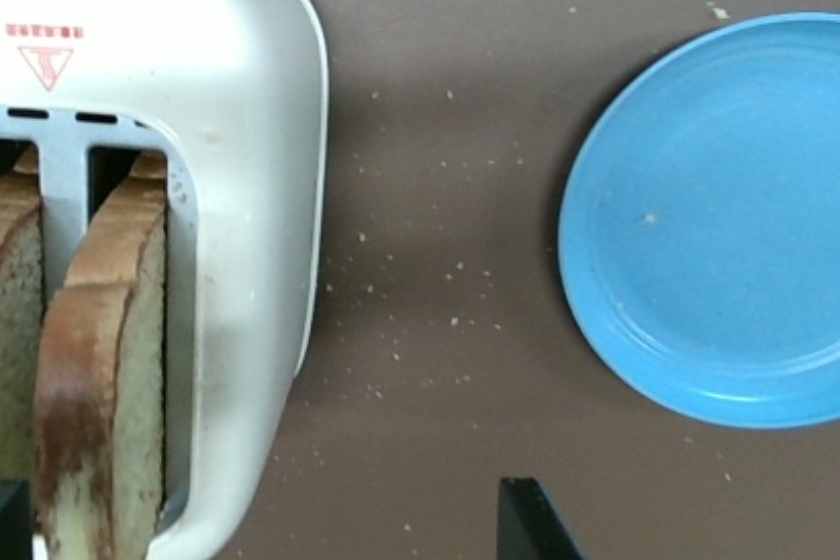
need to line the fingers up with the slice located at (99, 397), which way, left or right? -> left
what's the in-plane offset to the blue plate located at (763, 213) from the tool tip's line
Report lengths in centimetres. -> right: 22.3; up: 3.6
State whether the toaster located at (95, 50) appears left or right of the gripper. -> left
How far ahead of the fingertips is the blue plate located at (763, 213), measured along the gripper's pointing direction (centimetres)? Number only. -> 21.7
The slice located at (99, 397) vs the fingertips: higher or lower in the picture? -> higher
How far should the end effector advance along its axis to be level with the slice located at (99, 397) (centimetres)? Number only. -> 2.3
